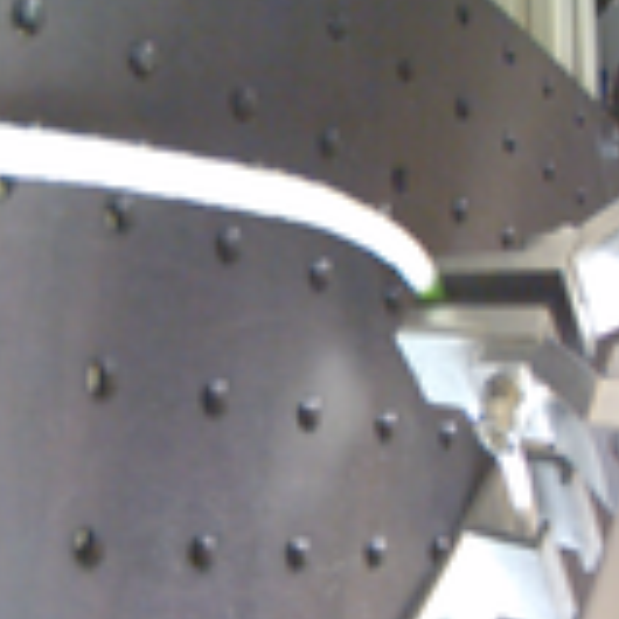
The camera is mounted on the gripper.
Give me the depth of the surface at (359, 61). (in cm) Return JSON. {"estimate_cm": 15.6}
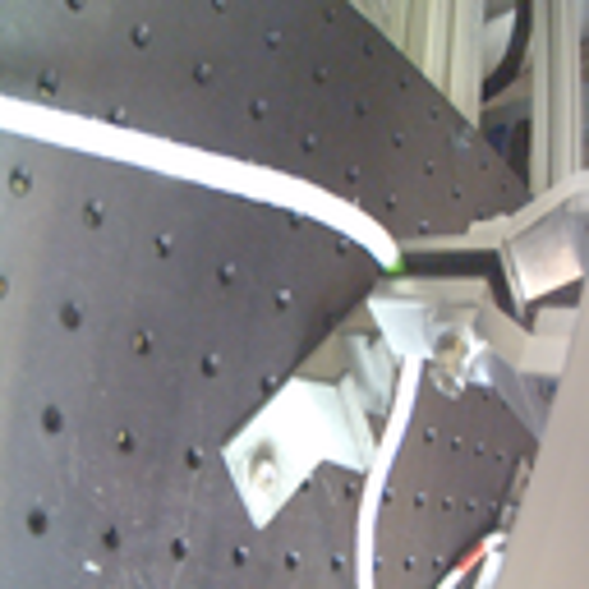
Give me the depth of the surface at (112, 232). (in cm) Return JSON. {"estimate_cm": 14.6}
